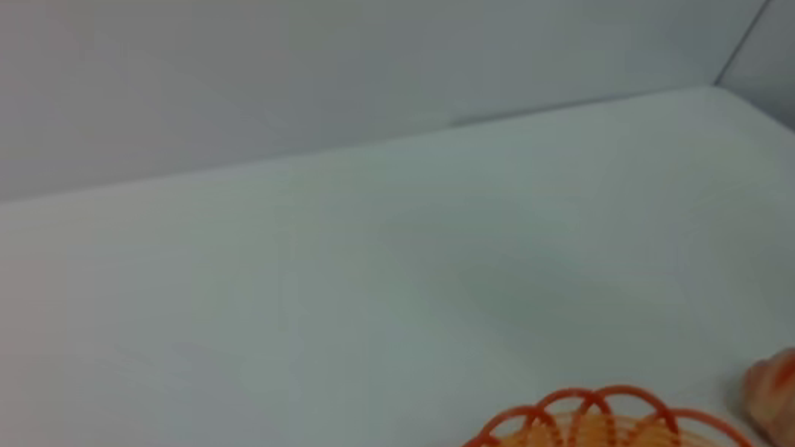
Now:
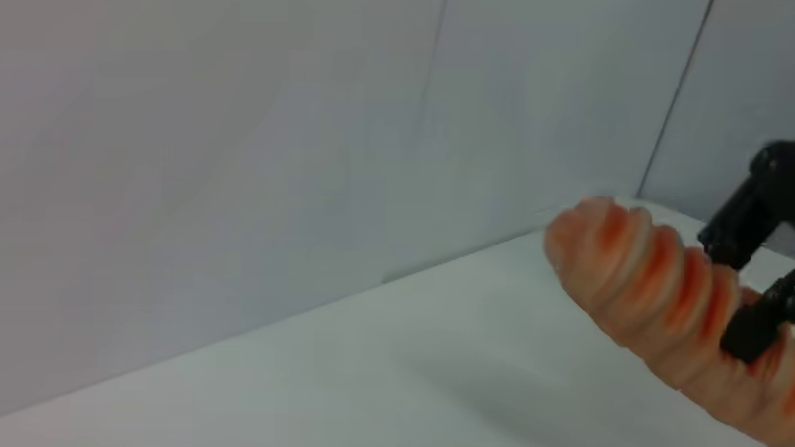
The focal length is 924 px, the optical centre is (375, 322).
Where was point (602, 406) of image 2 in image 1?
[652, 283]
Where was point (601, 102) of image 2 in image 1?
out of view
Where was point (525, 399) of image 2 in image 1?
[578, 263]
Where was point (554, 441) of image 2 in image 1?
[600, 307]
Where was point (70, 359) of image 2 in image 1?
[149, 145]
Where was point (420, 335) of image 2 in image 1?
[483, 185]
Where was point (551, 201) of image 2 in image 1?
[632, 73]
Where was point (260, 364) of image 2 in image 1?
[326, 185]
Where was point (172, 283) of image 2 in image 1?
[255, 87]
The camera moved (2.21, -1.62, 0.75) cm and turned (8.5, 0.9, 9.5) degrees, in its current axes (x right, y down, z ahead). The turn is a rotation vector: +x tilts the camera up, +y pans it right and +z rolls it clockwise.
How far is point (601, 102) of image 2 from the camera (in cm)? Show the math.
Same point in image 1: out of view, so can't triangulate
Depth ≈ 73.0 cm
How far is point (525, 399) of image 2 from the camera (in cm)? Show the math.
Same point in image 1: (578, 263)
Lens distortion: small
Without the rotation = (578, 263) rotated by (-8.5, -0.9, -9.5) degrees = (562, 368)
Parallax in x = 562 - 525 = 37 px
Pixels from centre = 562 - 375 = 187 px
Depth = (focal length · move right - pixels from centre · move ahead) / parallax = (924 · 2.21 - 187 · 0.75) / 37 = (2042.04 - 140.25) / 37 = 1901.79 / 37 = 51.4 cm
